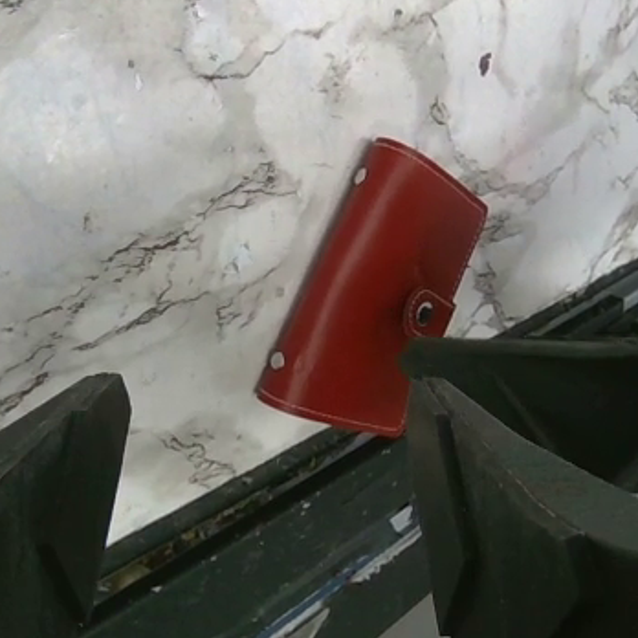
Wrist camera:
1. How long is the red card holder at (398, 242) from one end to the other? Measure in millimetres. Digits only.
103
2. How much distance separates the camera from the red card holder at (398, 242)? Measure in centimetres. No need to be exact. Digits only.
27
